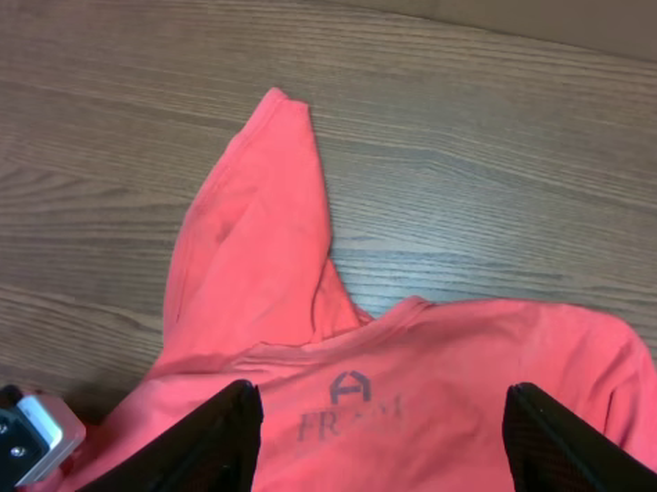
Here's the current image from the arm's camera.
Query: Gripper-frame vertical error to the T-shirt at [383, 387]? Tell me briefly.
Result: Shift 219 millimetres down.
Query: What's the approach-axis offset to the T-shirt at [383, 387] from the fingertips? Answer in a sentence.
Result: Ignoring sideways offset, the T-shirt at [383, 387] is ahead of the fingertips along the gripper's pointing direction by 244 millimetres.
